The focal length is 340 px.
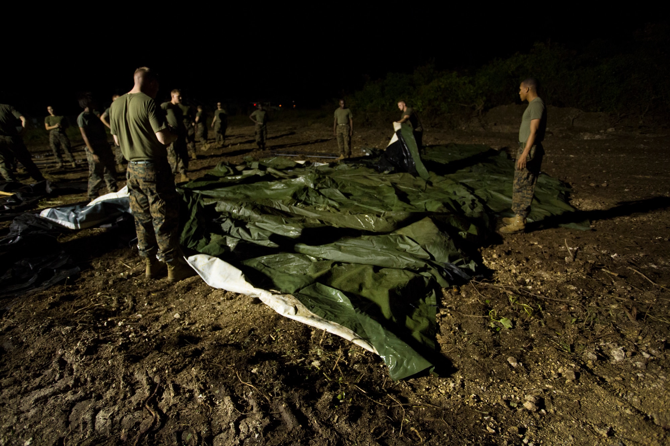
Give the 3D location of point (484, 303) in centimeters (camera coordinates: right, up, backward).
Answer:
(132, -71, -297)

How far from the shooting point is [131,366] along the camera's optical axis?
2246mm

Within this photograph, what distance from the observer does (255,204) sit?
4.28 metres

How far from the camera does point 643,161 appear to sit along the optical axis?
7094mm

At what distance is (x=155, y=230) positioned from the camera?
10.2 ft

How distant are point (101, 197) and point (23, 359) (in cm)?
282

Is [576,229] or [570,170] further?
[570,170]

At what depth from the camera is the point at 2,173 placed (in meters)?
5.98

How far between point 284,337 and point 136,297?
1531mm

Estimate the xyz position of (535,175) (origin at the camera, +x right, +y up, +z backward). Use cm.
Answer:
(242, 57, -407)

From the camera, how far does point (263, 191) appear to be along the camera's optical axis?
4.98m

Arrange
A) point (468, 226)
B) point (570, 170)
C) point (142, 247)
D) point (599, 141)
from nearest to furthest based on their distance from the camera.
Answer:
1. point (142, 247)
2. point (468, 226)
3. point (570, 170)
4. point (599, 141)

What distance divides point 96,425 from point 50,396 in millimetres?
439

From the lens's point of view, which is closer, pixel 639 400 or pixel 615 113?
pixel 639 400

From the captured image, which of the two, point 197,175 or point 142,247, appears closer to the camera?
point 142,247

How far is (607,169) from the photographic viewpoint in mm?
6750

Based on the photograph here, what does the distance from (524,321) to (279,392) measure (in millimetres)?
2003

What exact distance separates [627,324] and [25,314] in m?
4.79

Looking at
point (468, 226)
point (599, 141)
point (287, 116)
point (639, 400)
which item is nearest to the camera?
point (639, 400)

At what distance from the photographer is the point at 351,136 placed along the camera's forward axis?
8.44 meters

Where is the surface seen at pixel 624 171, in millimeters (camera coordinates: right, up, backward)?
(5530, 980, -6445)

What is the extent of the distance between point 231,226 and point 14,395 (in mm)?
2226

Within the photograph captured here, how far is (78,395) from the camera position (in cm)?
204
